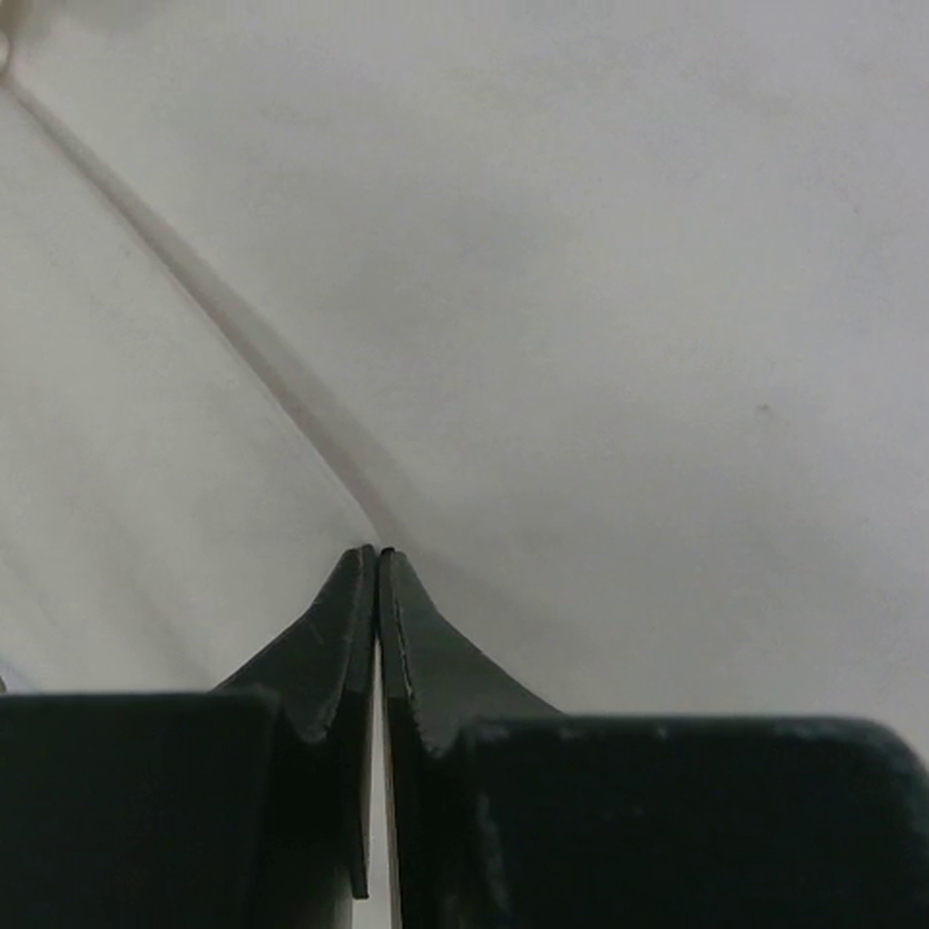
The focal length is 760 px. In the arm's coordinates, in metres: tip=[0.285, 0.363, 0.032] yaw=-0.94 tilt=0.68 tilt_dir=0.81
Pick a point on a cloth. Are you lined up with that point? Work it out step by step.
Cloth: pixel (610, 285)
Spot straight below the gripper: (390, 538)
Offset right in the image ≈ 0.044 m
Offset up in the image ≈ 0.055 m
Image right, in the arm's axes = (cos(yaw), sin(yaw)) = (cos(-0.94), sin(-0.94)) = (0.590, -0.808)
Image up, in the arm's axes = (-sin(yaw), cos(yaw)) = (0.808, 0.590)
Move = offset right × image right + offset up × image up = 0.044 × (0.590, -0.808) + 0.055 × (0.808, 0.590) = (0.070, -0.003) m
Target = tip + move = (0.285, 0.363) + (0.070, -0.003) = (0.355, 0.360) m
Distance to move = √(0.070² + (-0.003)²) = 0.070 m
Lined up (within 0.02 m)? 0.070 ≥ 0.02, so no
